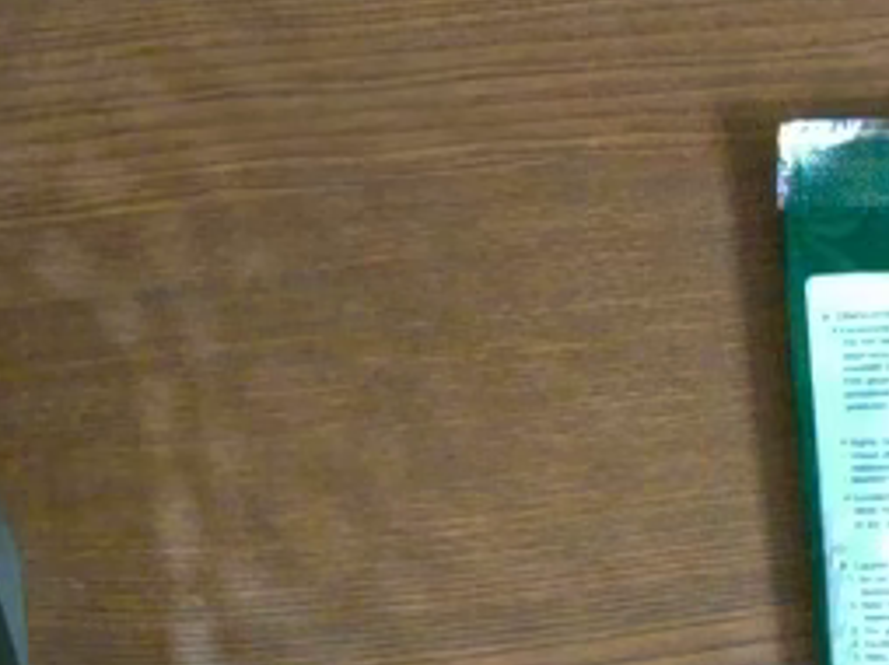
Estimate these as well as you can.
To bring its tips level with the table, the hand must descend 25 centimetres.
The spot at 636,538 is 0 centimetres above the table.
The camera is 34 centimetres above the table.
